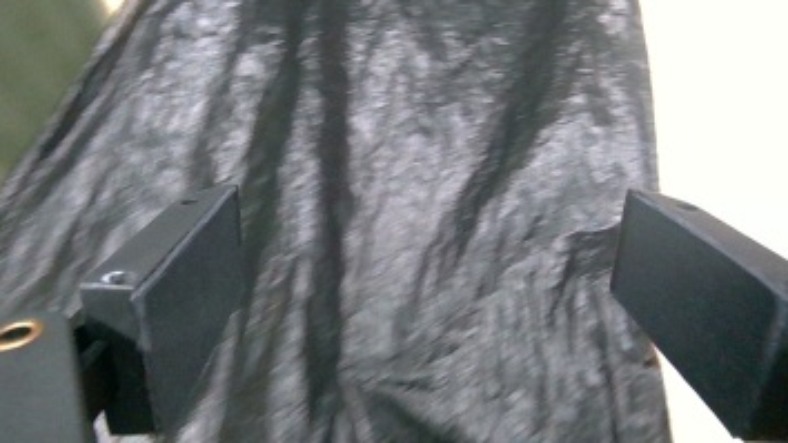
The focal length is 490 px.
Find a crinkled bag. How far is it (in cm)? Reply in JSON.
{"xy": [388, 165], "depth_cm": 17.2}
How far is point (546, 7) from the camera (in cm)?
21.1
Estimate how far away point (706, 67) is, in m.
0.191
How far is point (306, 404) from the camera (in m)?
0.133
